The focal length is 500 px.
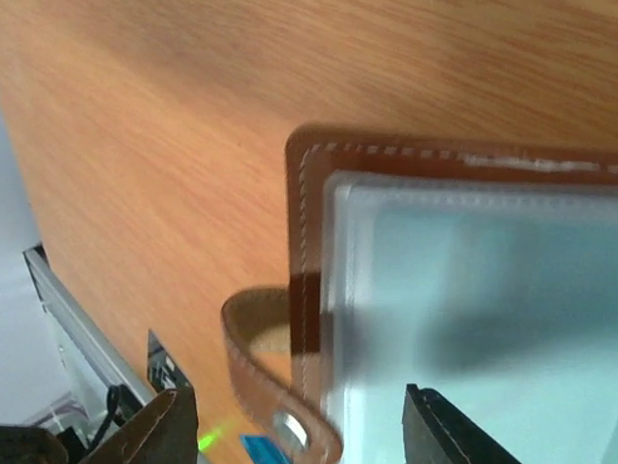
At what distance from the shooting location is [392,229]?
82 mm

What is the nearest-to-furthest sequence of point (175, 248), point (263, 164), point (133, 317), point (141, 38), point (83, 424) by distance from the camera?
1. point (263, 164)
2. point (141, 38)
3. point (175, 248)
4. point (133, 317)
5. point (83, 424)

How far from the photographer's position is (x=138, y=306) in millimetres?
332

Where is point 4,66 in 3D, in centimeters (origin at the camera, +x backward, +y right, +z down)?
(-33.3, -21.0, -11.4)

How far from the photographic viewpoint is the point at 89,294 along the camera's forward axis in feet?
1.395

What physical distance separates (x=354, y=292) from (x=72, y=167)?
28.3cm

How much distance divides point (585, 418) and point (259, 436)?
0.205 metres

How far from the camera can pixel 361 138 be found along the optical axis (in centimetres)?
8.4

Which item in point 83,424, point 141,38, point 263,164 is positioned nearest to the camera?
point 263,164

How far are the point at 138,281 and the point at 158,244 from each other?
0.200ft

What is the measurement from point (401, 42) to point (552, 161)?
48mm

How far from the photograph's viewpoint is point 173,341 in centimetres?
30.8

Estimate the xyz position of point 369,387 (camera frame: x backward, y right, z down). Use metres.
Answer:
(-0.101, 0.012, 0.032)

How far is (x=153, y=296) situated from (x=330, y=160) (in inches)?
9.62

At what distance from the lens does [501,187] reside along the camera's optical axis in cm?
7.8

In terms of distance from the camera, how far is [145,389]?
1.371 feet

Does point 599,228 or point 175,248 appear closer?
point 599,228

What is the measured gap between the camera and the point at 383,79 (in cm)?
11.7

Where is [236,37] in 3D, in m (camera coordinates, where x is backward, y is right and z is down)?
(-0.149, -0.022, -0.059)

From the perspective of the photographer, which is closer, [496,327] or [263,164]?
[496,327]

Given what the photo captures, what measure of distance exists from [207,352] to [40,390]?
558 mm

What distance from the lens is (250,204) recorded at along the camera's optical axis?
0.181m

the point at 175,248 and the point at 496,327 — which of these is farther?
the point at 175,248
